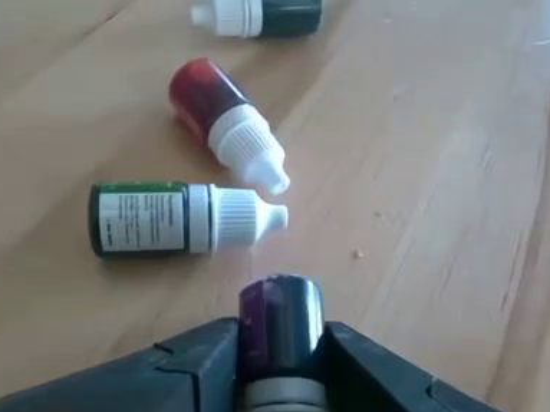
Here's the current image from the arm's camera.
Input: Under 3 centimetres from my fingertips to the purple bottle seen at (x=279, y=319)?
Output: yes
